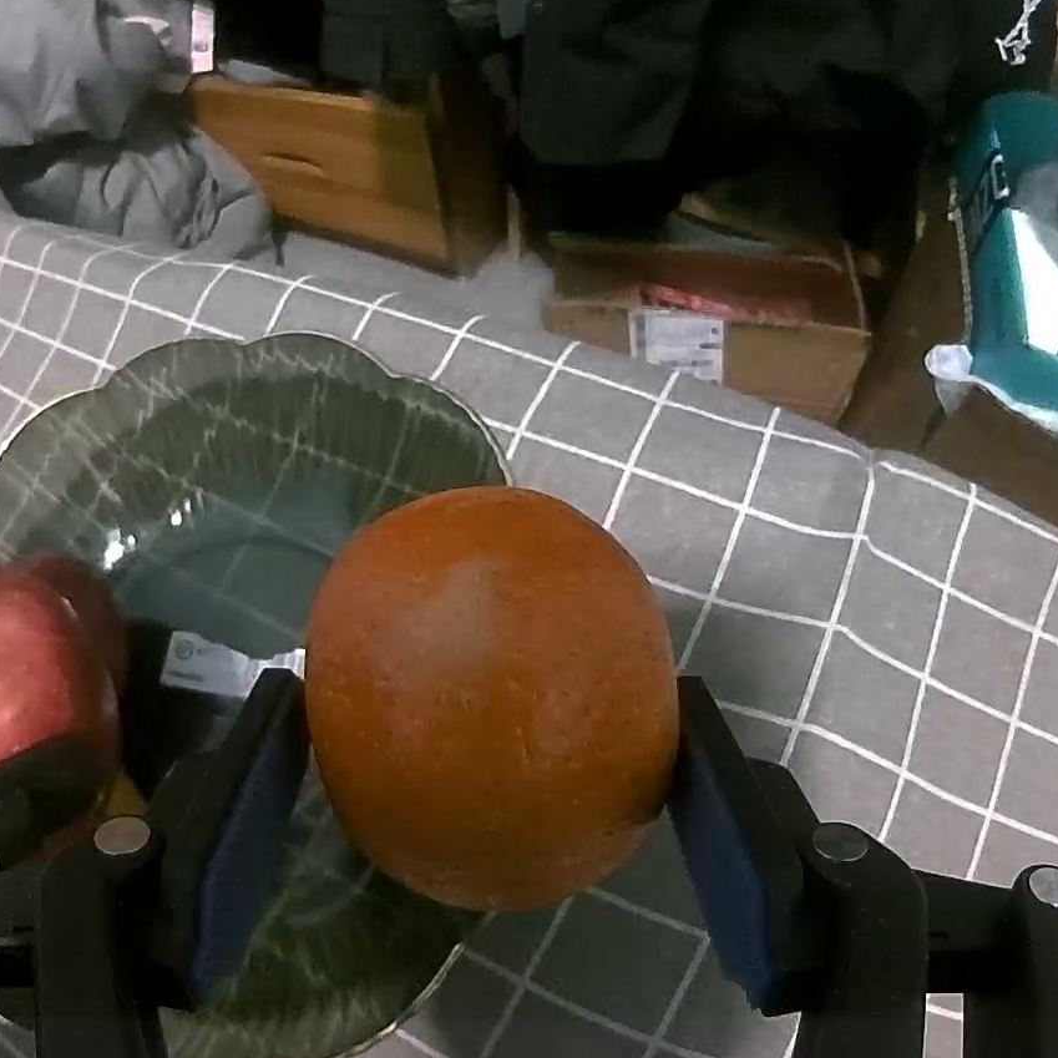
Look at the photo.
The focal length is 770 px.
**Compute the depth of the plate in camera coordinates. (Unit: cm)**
29 centimeters

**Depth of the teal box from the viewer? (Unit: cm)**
38 centimeters

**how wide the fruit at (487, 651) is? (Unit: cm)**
5 centimeters

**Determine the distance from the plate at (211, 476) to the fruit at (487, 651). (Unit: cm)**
23 centimeters

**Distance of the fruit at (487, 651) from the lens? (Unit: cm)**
9 centimeters

